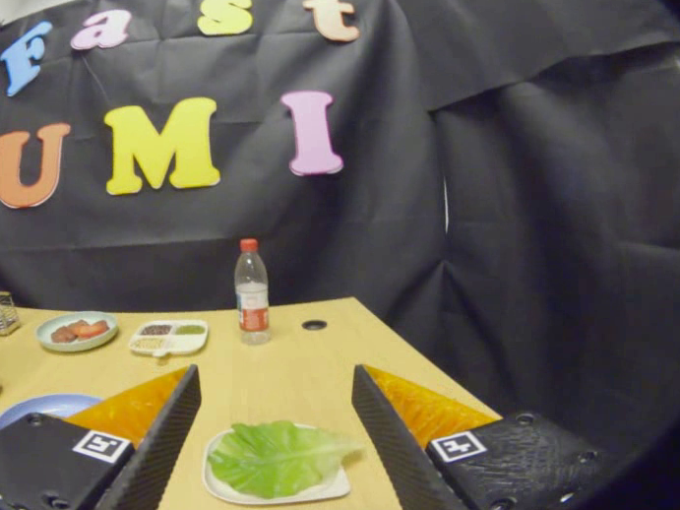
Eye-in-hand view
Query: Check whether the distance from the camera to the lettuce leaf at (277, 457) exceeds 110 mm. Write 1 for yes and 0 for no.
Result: 1
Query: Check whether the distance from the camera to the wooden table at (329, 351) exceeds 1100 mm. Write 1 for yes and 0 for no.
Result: 0
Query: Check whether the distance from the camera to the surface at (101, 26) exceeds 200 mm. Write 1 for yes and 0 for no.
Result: 1
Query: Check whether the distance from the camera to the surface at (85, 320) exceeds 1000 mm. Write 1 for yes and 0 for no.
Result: 0
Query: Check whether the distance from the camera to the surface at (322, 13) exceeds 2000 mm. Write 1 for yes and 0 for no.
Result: 0
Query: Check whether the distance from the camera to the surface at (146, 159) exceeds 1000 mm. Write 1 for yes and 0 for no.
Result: 0
